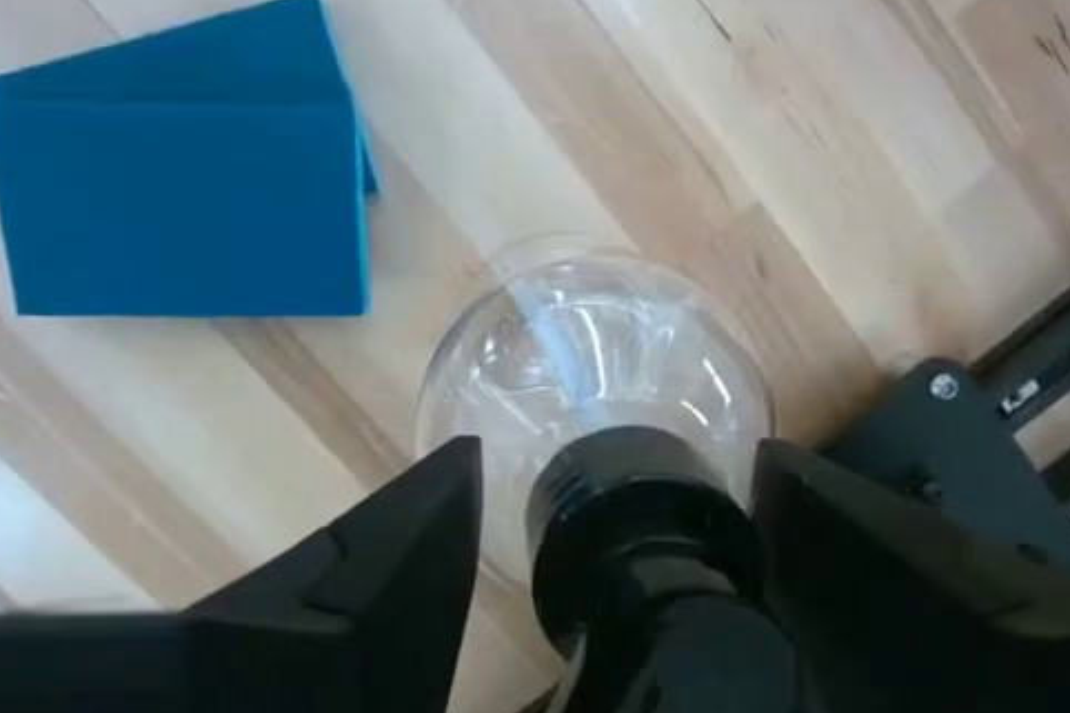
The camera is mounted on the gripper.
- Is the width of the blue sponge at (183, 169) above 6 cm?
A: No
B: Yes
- B
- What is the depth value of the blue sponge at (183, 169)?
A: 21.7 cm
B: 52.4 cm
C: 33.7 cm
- A
